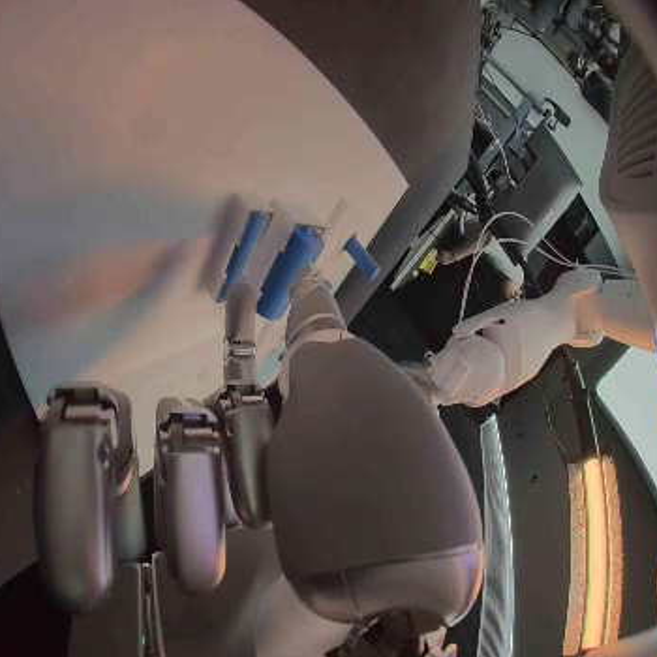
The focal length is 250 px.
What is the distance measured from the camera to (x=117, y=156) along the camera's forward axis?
5.8 centimetres

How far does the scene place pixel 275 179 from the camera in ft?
0.44

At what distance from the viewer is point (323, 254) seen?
9.50 inches

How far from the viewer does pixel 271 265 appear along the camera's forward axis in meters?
0.16

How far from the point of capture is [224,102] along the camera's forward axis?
80mm

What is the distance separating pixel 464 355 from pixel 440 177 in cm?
28.5

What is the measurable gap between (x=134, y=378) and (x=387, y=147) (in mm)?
254

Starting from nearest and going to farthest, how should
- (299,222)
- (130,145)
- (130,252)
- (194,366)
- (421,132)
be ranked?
(130,145) < (130,252) < (299,222) < (194,366) < (421,132)

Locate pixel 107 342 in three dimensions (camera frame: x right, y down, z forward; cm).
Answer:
(-11.3, 0.2, 9.9)

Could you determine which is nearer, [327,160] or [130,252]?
[130,252]

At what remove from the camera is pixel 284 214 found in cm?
13.8

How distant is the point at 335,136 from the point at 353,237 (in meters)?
0.13

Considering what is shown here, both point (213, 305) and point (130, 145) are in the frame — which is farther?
point (213, 305)

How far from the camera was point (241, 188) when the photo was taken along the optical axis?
11.8 centimetres

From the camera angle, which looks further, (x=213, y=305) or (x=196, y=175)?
(x=213, y=305)

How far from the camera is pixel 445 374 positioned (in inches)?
13.63

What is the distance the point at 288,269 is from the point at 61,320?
12.6 cm

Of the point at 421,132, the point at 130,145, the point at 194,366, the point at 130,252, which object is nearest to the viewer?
the point at 130,145

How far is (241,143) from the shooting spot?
0.10 metres

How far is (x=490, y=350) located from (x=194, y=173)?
0.38 m

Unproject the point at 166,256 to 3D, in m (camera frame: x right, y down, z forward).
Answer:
(-0.076, -0.030, 0.104)

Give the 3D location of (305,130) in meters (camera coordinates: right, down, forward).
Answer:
(-0.009, -0.087, 0.125)

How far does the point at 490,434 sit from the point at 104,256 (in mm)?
3554
